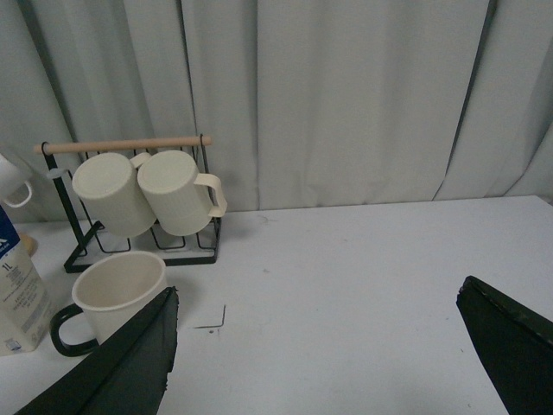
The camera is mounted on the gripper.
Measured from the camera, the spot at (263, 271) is 0.51 meters away.
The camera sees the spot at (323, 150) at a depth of 0.58 meters.
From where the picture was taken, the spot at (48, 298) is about 0.43 meters away.
